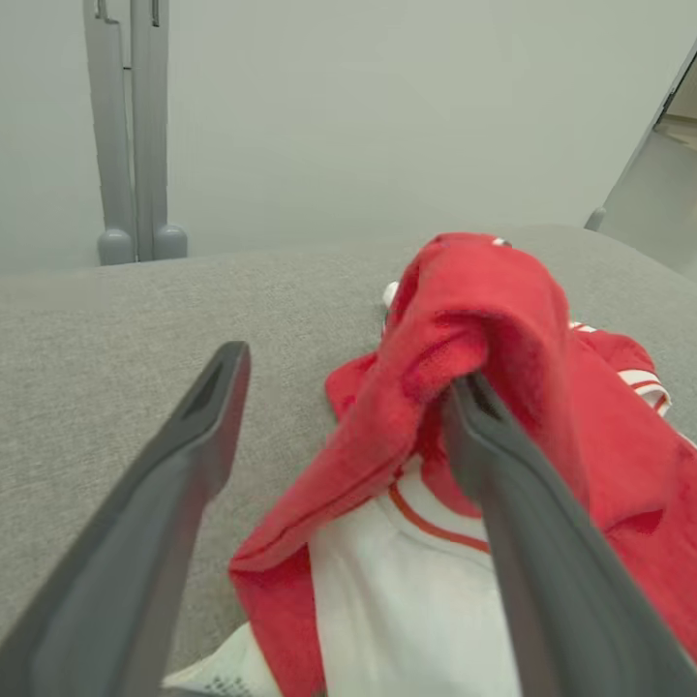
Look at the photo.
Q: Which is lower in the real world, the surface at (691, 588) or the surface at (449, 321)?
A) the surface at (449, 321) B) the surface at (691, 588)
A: B
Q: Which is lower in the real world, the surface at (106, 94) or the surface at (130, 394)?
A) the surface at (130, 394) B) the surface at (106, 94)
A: A
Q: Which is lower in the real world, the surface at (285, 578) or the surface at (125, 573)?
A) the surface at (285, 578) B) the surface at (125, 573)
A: A
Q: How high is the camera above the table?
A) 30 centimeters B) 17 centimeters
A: B
